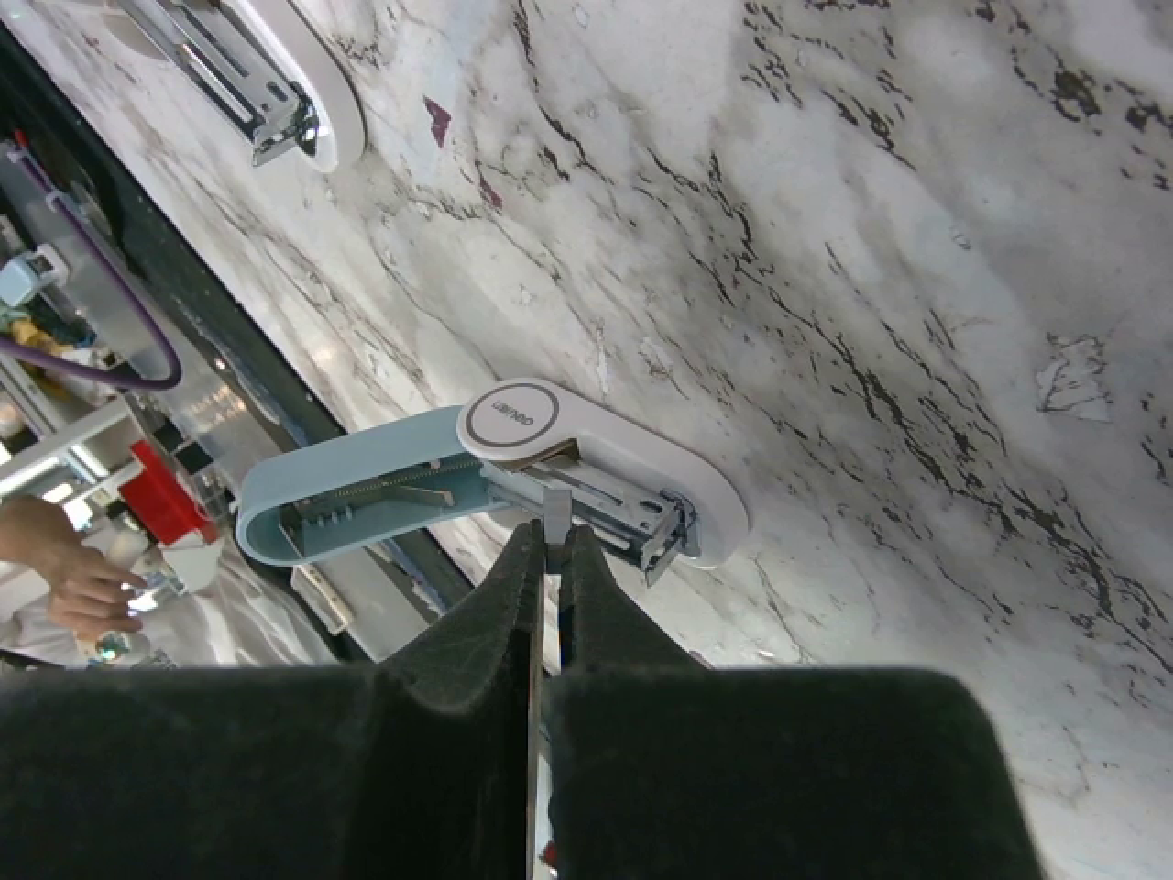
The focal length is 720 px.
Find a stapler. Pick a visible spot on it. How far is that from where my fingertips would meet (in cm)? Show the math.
Where the fingertips would meet: pixel (564, 539), depth ≈ 14.9 cm
Stapler: pixel (532, 444), depth ≈ 15.3 cm
Ahead = object depth − fingertip depth = 15.3 − 14.9 = 0.4 cm
Right of the fingertips ≈ -0.7 cm
Down from the fingertips ≈ -2.0 cm
Total distance = √(ahead² + right² + down²) = √(0.4² + (-0.7)² + (-2.0)²) = 2.2 cm
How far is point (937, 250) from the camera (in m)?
0.085
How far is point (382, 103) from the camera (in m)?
0.147
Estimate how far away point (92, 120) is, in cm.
30.9
